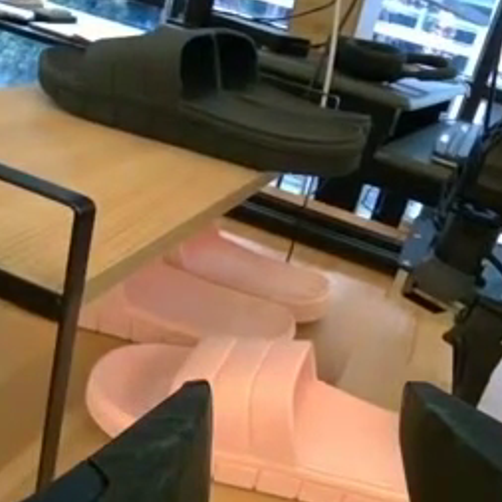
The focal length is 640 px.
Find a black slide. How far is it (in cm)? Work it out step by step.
Pixel: (165, 84)
Endpoints: (63, 47), (366, 136)
Size in pixels = sqrt((366 - 63)**2 + (136 - 47)**2) = 316 px
Real size ~ 21.7 cm
Distance = focal length * real size / size in pixels = 640 * 21.7 / 316 = 43.9 cm
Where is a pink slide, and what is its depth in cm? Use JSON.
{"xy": [302, 439], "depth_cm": 37.4}
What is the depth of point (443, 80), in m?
1.222
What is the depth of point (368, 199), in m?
1.122
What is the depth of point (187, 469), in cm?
8.3
